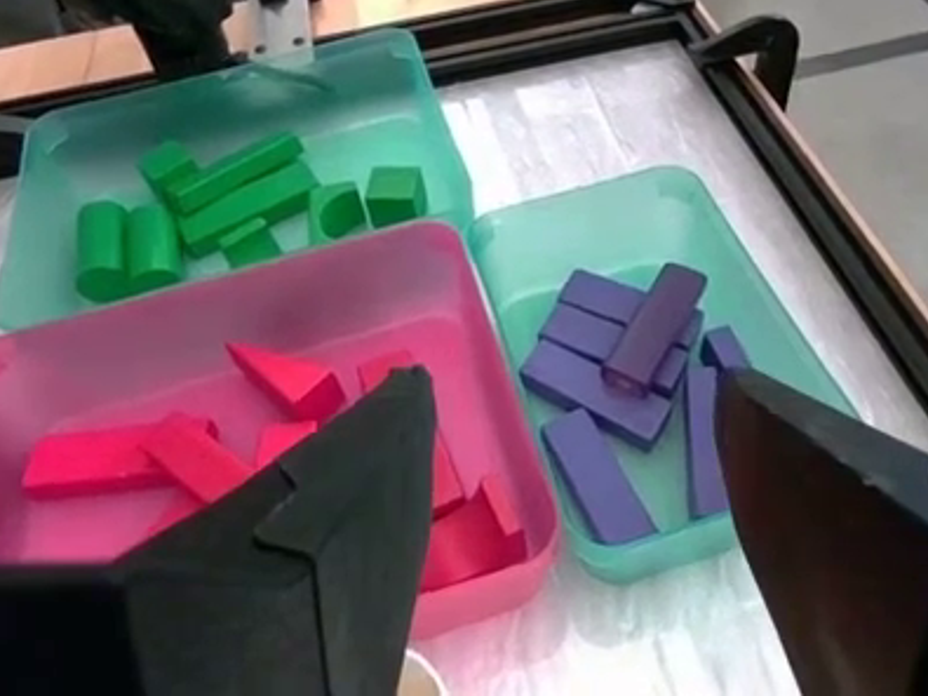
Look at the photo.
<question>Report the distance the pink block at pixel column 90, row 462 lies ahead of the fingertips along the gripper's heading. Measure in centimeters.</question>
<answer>22.5cm</answer>
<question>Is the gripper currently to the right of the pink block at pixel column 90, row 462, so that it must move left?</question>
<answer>Yes</answer>
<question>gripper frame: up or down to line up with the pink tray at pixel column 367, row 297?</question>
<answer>Down</answer>
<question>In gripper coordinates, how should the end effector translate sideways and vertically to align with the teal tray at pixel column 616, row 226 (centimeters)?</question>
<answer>Right by 5.5cm and down by 7.3cm</answer>
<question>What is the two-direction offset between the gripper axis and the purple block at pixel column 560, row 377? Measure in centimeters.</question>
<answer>Right by 2.0cm and down by 13.3cm</answer>
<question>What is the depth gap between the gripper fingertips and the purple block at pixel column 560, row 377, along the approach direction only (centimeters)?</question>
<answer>25.4cm</answer>
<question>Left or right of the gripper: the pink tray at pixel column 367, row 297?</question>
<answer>Left</answer>
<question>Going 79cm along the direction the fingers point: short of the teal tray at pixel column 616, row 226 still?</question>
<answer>No</answer>
